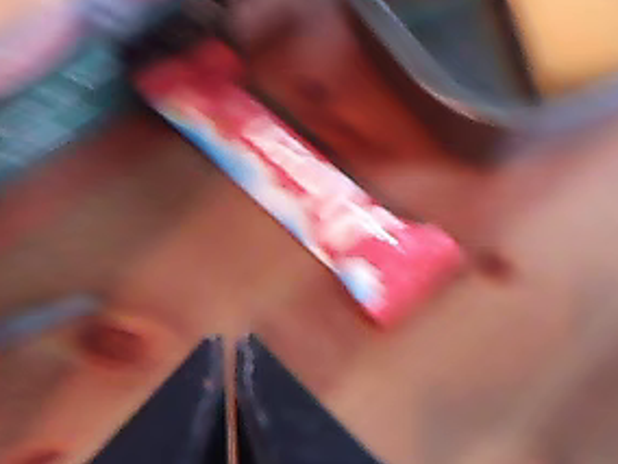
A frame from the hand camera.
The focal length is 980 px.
Prompt: the depth at the spot at pixel column 157, row 59 (millimetres)?
Response: Around 422 millimetres.

Prompt: Tell me the distance from the viewpoint to the spot at pixel column 190, row 258. I need it in millimetres.
Response: Around 391 millimetres.

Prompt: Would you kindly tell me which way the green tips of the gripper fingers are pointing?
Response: The tips of the gripper fingers are dark, close to black, rather than green, and they point towards the top of the photo.

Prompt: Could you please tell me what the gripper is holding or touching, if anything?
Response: The gripper does not appear to be holding or touching anything.

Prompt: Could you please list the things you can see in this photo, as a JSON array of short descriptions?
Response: ["long thin packet in red, white and blue", "brown wooden surface with dark knots", "two dark pointed gripper fingers", "blurry dark object with a curved grey rim", "blurry teal and pink area", "blurry light blue object at the left edge"]

